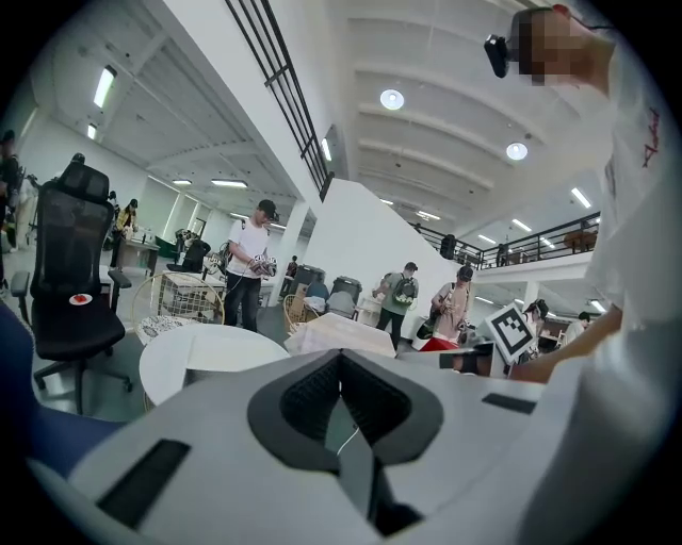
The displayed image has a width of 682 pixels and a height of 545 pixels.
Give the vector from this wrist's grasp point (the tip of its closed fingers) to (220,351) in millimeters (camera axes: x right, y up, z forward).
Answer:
(-340, -172, 248)

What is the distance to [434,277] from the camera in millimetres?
3772

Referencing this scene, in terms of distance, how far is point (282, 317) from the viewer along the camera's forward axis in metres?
2.860

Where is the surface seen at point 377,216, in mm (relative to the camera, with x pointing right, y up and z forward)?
(969, 1404, 3993)

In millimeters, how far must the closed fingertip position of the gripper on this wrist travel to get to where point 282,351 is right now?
618

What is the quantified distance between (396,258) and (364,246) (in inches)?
33.41

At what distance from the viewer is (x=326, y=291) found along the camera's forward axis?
2.935 m

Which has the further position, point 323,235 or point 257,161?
point 323,235

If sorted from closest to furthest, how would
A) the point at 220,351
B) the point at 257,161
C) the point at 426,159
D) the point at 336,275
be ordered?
the point at 220,351 < the point at 257,161 < the point at 336,275 < the point at 426,159

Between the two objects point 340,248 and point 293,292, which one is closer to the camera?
point 293,292

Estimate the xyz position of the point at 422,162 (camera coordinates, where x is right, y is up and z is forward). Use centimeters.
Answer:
(316.4, 418.6, 512.3)

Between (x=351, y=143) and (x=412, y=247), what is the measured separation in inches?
161.86

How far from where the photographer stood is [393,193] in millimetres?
7487

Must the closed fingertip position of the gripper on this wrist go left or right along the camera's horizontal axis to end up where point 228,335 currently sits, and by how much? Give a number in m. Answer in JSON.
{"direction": "left", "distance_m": 0.473}

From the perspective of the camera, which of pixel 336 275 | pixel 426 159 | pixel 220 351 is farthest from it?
pixel 426 159

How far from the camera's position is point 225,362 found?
0.331m

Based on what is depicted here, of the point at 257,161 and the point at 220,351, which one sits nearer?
the point at 220,351

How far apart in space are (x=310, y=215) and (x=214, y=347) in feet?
13.491

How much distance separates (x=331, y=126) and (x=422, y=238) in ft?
13.451

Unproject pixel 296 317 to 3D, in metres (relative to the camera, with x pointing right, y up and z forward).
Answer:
(-0.801, -0.870, 2.856)

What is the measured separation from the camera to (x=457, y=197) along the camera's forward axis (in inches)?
237.77

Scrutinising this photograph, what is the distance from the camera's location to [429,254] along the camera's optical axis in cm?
381.4

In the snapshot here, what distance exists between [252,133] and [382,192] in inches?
290.29

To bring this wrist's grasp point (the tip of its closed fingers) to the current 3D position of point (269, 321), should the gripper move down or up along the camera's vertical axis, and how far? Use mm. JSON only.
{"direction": "down", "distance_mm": 821}

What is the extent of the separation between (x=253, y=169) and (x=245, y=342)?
12.265ft

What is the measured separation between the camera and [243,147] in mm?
1977

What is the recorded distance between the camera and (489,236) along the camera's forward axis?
648.2 cm
